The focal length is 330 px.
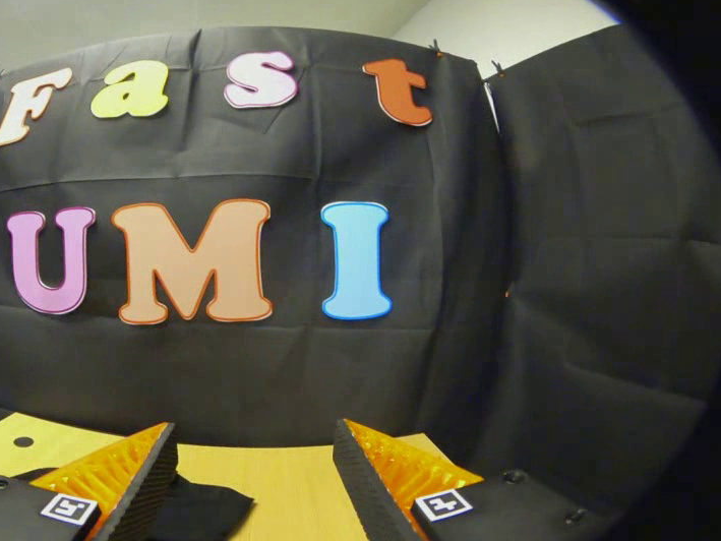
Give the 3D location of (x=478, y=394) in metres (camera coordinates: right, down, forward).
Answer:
(0.408, 0.415, 0.969)

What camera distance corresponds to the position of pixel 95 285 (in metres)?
0.596

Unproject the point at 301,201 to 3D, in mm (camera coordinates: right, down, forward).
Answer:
(-134, -190, 791)

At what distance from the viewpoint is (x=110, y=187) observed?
62.4 cm

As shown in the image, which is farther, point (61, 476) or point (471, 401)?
point (471, 401)

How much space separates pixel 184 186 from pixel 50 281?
434mm

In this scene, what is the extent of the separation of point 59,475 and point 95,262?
29.83 inches

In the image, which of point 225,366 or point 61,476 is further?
point 225,366

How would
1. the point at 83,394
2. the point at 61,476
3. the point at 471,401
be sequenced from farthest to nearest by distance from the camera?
the point at 471,401
the point at 83,394
the point at 61,476

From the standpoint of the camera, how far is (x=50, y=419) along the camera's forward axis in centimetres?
50.3

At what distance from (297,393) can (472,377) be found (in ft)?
1.777

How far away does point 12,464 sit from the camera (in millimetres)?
266

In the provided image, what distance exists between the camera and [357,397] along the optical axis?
30.95 inches

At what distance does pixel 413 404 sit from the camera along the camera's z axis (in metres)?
0.845

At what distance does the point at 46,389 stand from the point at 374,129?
1204 mm

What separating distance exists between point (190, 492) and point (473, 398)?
0.850 m

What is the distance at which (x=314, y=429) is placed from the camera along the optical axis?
0.746m

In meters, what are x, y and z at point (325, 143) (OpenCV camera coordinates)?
(-0.066, -0.375, 0.825)

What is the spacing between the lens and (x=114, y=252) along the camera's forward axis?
619 mm

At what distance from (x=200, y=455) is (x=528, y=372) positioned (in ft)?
3.144

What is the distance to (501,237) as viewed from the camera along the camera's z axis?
101.7 centimetres

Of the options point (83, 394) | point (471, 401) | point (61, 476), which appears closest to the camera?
point (61, 476)

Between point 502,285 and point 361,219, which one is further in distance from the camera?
point 502,285
